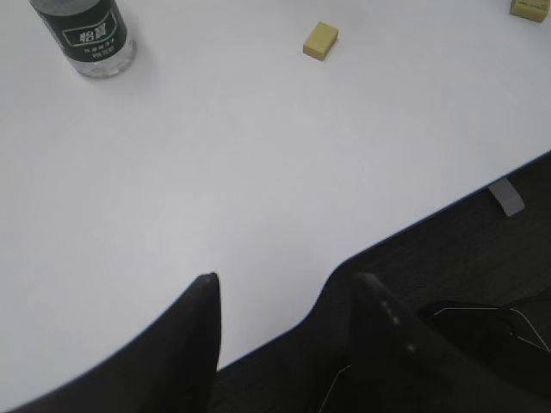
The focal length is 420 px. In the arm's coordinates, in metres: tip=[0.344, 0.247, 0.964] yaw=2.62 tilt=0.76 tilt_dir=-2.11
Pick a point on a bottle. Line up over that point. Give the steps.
Bottle: pixel (86, 33)
Going straight down, the gripper lands at: (275, 345)
Error right in the picture ≈ -0.147 m
Error up in the picture ≈ 0.220 m
Picture right, in the arm's axes = (cos(yaw), sin(yaw)) = (cos(2.62), sin(2.62)) = (-0.867, 0.498)
Picture up, in the arm's axes = (-sin(yaw), cos(yaw)) = (-0.498, -0.867)
Move = error right × picture right + error up × picture up = -0.147 × (-0.867, 0.498) + 0.220 × (-0.498, -0.867) = (0.018, -0.264) m
New position = tip + move = (0.344, 0.247) + (0.018, -0.264) = (0.362, -0.017) m
Length of the move = √(0.018² + (-0.264)²) = 0.265 m
Already lined up (within 0.02 m)? 0.265 ≥ 0.02, so no
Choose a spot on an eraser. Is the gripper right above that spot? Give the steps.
Eraser: pixel (319, 39)
Going straight down, the gripper lands at: (275, 345)
Error right in the picture ≈ 0.037 m
Error up in the picture ≈ 0.262 m
Picture right, in the arm's axes = (cos(yaw), sin(yaw)) = (cos(2.62), sin(2.62)) = (-0.867, 0.498)
Picture up, in the arm's axes = (-sin(yaw), cos(yaw)) = (-0.498, -0.867)
Move = error right × picture right + error up × picture up = 0.037 × (-0.867, 0.498) + 0.262 × (-0.498, -0.867) = (-0.163, -0.209) m
New position = tip + move = (0.344, 0.247) + (-0.163, -0.209) = (0.181, 0.038) m
Length of the move = √((-0.163)² + (-0.209)²) = 0.265 m
Lined up (within 0.02 m)? 0.265 ≥ 0.02, so no
